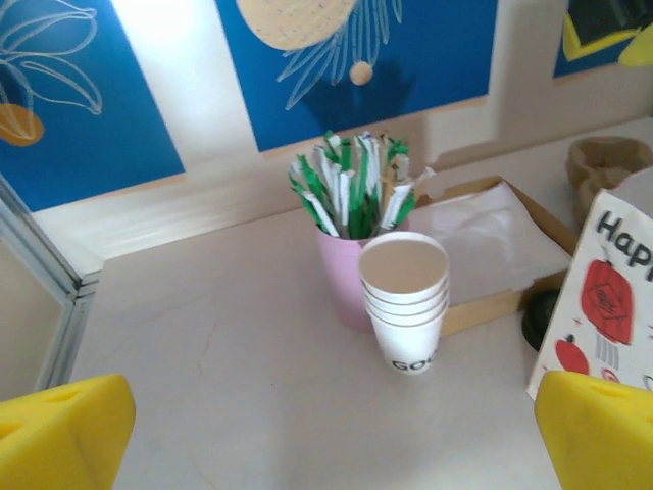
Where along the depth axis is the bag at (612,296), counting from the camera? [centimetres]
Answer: 27.2
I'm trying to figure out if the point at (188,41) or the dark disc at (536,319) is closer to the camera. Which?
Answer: dark disc at (536,319)
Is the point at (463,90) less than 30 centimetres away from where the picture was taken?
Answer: nope
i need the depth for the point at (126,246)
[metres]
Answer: 0.713
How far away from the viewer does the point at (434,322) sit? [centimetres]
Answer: 39.0
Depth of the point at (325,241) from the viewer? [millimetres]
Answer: 442
